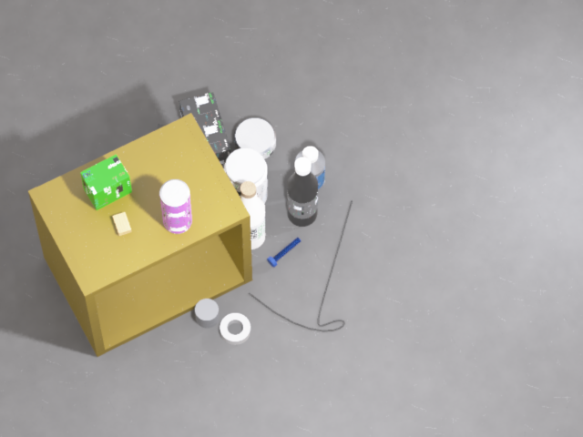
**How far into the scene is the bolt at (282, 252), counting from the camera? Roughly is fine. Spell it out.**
sixteen feet

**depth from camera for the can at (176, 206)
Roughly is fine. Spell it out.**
fourteen feet

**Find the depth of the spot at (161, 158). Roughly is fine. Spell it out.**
fifteen feet

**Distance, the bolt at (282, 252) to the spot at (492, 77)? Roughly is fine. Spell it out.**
two feet

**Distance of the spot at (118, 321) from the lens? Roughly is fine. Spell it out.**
sixteen feet

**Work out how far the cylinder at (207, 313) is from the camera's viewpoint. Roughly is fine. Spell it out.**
sixteen feet

